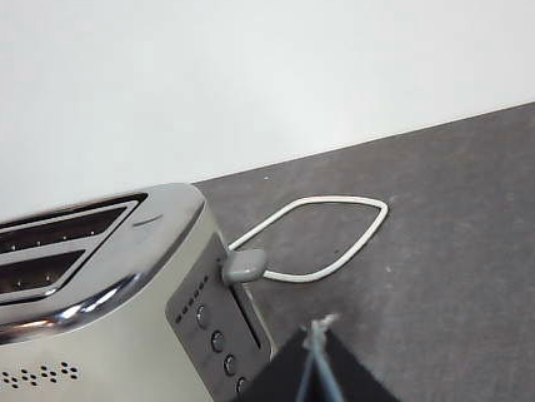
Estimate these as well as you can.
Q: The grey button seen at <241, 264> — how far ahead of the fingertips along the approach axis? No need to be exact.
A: About 22 cm.
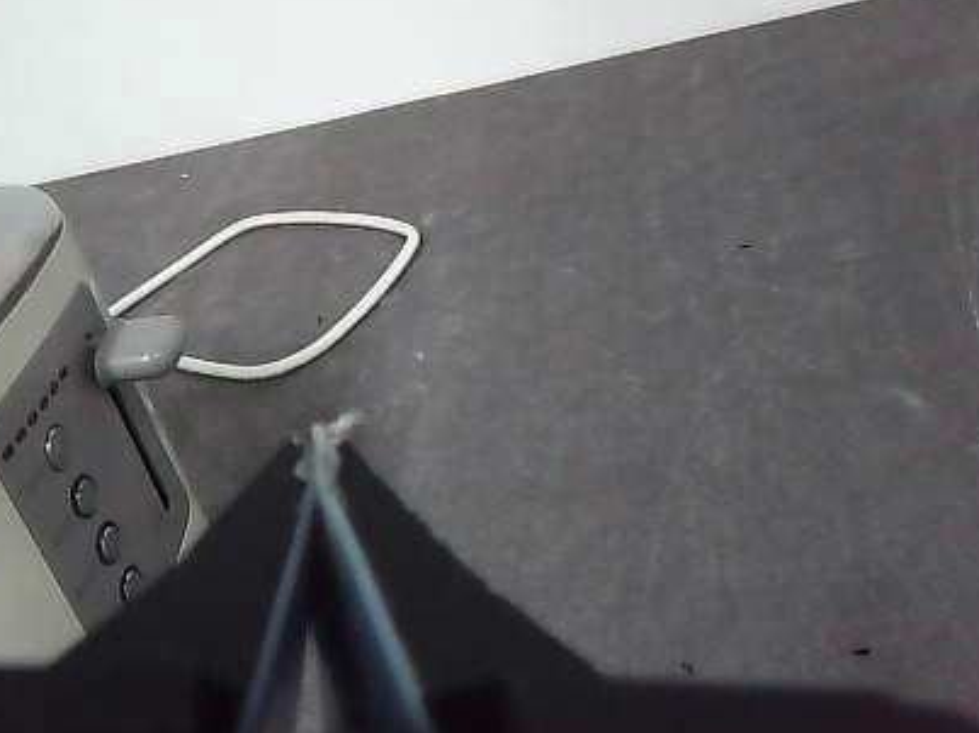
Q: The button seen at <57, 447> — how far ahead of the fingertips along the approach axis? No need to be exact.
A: About 18 cm.
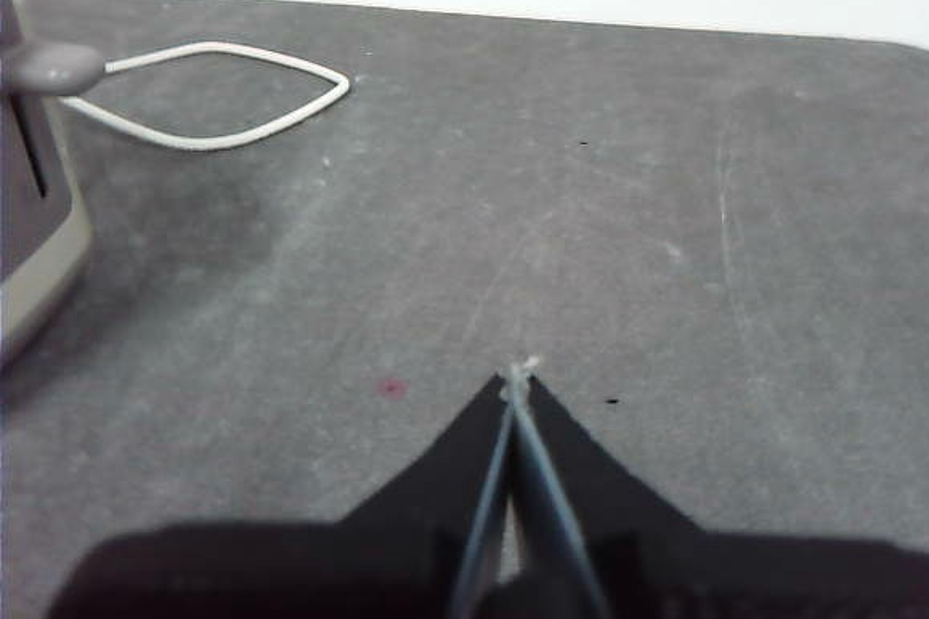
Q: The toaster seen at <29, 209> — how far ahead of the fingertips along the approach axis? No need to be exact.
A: About 14 cm.
